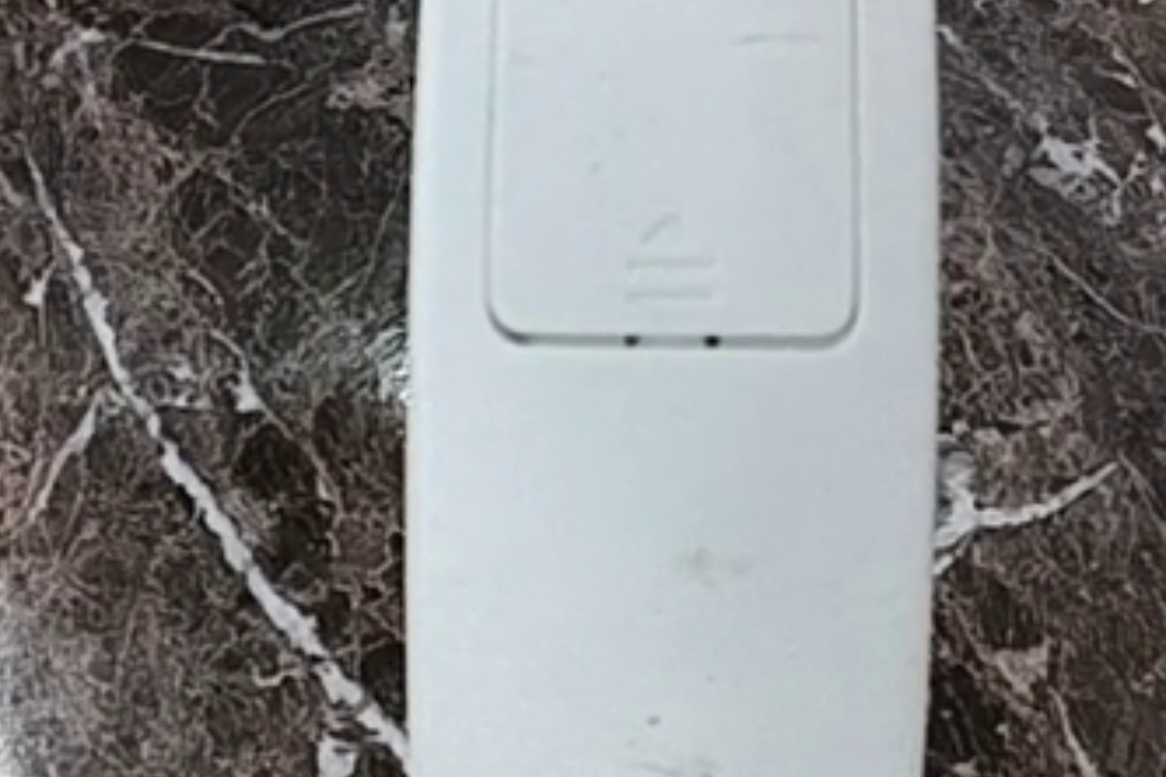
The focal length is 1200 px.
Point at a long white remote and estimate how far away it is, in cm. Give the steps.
Position in the image: (677, 120)
Endpoints: (410, 366), (931, 372)
Size in the image = √((931 - 410)² + (372 - 366)²) = 521 px
Physical size ≈ 3.4 cm
Depth = focal length · physical size / size in the image = 1200 · 3.4 / 521 = 7.8 cm
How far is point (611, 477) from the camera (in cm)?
7.7
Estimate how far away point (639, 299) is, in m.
0.078
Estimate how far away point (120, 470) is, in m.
0.279
